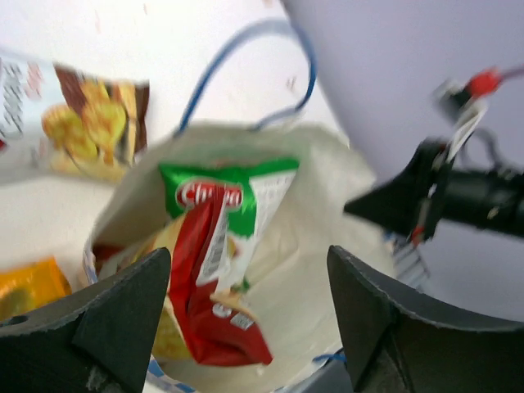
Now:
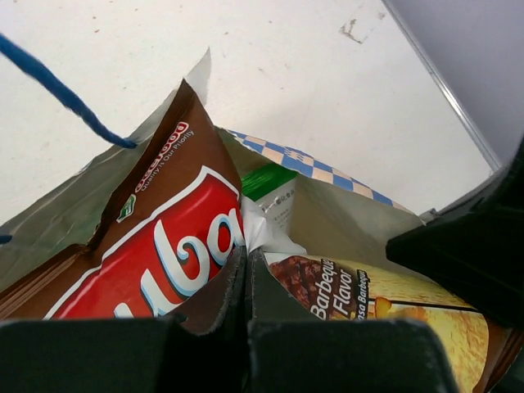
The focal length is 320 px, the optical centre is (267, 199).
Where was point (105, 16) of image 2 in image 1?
[118, 32]
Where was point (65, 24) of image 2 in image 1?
[82, 27]
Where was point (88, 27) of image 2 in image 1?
[103, 36]
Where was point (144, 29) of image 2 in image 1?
[150, 53]
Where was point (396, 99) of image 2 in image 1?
hidden
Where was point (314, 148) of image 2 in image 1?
hidden
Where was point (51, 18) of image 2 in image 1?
[70, 19]
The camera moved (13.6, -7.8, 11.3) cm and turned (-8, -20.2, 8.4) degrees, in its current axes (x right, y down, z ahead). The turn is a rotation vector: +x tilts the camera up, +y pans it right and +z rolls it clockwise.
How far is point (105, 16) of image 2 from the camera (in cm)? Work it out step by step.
Same point in image 1: (118, 32)
Lens distortion: small
Without the rotation = (118, 32) rotated by (8, 20.2, -8.4) degrees = (209, 8)
Disparity in x = 209 − 105 = 104 px
Pixels from centre = 209 − 267 = -58 px
Depth = (focal length × move right − pixels from centre × move ahead) / disparity = (320 × 13.6 − (-58) × 11.3) / 104 = (4352 − (-655.4)) / 104 = 5007.4 / 104 = 48.1 cm
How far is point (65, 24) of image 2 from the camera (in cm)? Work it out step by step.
Same point in image 1: (82, 27)
Lens distortion: small
Without the rotation = (82, 27) rotated by (8, 20.2, -8.4) degrees = (180, 14)
Disparity in x = 180 − 65 = 115 px
Pixels from centre = 180 − 267 = -87 px
Depth = (focal length × move right − pixels from centre × move ahead) / disparity = (320 × 13.6 − (-87) × 11.3) / 115 = (4352 − (-983.1)) / 115 = 5335.1 / 115 = 46.4 cm
